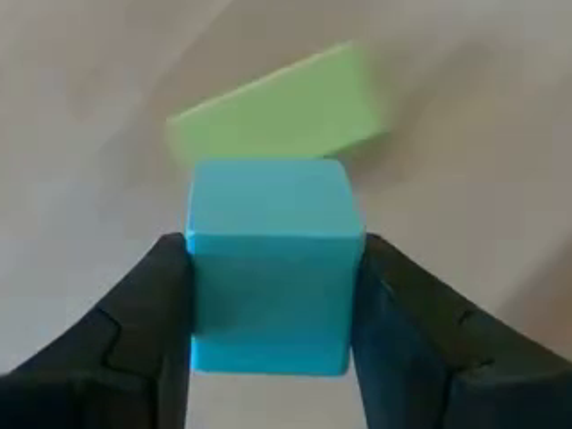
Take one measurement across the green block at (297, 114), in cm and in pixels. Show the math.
Physical size ≈ 6.3 cm
Edges: (185, 162), (372, 83)
Size in pixels = √((372 − 185)² + (162 − 83)²) = 203 px
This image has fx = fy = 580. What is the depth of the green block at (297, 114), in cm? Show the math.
Depth = focal length × physical size ÷ size in pixels = 580 × 6.3 ÷ 203 = 18.0 cm
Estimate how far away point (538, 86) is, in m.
0.181
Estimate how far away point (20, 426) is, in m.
0.035
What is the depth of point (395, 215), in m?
0.191
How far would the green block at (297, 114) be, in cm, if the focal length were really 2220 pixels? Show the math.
Depth = focal length × physical size ÷ size in pixels = 2220 × 6.3 ÷ 203 = 68.9 cm
